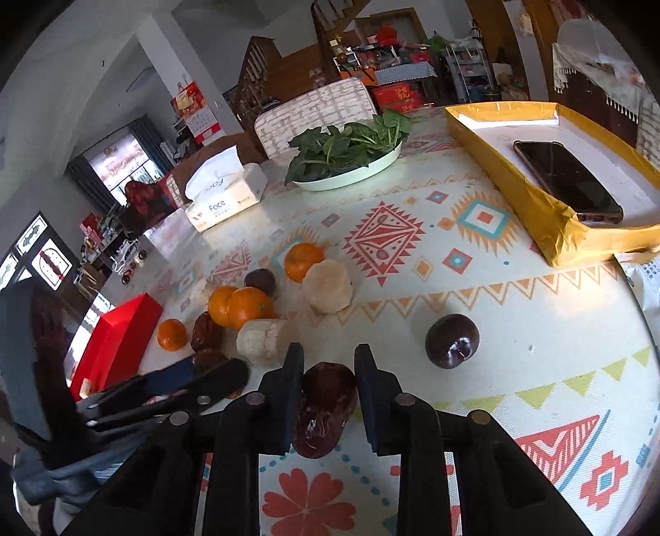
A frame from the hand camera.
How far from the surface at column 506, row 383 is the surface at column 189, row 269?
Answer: roughly 15.5 inches
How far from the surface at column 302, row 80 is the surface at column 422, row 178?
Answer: roughly 151.7 inches
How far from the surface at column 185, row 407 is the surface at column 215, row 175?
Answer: roughly 15.6 inches
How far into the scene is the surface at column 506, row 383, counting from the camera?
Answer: Roughly 3.8 inches.
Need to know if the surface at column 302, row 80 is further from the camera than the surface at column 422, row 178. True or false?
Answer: True.
